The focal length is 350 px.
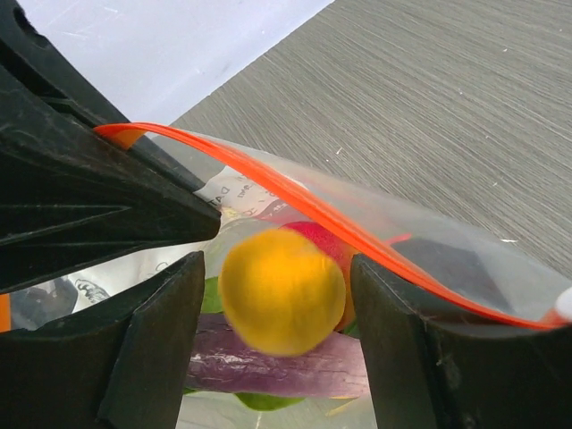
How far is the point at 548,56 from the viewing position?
1.186 ft

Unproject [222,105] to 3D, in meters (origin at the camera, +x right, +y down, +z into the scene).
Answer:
(-0.086, -0.168, 0.518)

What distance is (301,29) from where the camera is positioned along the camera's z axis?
53.5cm

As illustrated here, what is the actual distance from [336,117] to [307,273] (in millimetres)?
321

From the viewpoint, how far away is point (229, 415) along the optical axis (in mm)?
312

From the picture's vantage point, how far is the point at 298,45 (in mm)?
519

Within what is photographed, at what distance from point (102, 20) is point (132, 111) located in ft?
0.448

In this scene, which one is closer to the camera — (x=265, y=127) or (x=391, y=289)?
(x=391, y=289)

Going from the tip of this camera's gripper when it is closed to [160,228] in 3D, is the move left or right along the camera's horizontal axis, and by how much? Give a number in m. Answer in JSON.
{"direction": "left", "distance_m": 0.040}

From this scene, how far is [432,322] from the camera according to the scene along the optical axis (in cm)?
7.6

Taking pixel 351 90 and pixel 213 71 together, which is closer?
pixel 351 90

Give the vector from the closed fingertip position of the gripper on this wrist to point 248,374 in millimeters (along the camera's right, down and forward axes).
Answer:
(-13, 56, 16)

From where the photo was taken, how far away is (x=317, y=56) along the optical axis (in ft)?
1.613

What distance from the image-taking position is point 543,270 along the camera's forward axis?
276mm

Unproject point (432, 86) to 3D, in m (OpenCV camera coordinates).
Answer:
(0.172, -0.151, 0.398)

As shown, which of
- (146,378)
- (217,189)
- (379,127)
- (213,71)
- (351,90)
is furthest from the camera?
(213,71)

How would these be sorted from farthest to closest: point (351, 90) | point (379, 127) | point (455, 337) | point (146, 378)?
1. point (351, 90)
2. point (379, 127)
3. point (146, 378)
4. point (455, 337)

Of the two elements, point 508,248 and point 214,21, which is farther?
point 214,21

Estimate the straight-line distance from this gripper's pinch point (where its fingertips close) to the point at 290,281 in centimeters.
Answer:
1.1

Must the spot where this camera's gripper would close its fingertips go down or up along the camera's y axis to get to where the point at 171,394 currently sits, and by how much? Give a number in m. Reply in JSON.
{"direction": "down", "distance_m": 0.037}

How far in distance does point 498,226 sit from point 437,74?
200 mm

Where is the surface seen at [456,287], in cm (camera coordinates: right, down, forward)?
(14.6, 5.7, 29.1)

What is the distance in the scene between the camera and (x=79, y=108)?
0.090 metres

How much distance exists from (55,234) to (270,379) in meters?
0.113

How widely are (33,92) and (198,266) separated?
0.082 meters

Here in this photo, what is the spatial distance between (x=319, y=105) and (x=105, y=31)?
30.5 centimetres

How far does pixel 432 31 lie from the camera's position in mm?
436
